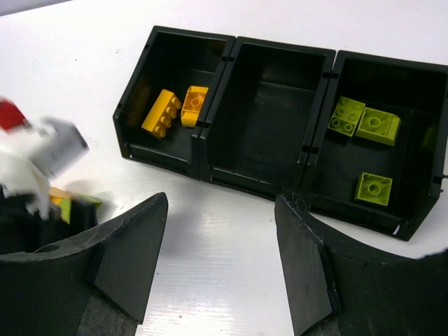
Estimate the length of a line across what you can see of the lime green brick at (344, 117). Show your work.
Real span ≈ 4.5 cm
Opposite edges: (339, 132), (352, 99)
Span in the image = √((352 − 339)² + (132 − 99)²) = 35 px
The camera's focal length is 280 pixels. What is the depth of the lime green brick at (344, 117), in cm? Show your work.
Depth = focal length × real span ÷ span in the image = 280 × 4.5 ÷ 35 = 36.0 cm
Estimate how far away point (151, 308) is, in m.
0.343
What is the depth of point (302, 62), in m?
0.329
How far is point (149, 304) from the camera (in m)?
0.345
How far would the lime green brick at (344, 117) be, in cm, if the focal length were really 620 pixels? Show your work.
Depth = focal length × real span ÷ span in the image = 620 × 4.5 ÷ 35 = 79.7 cm
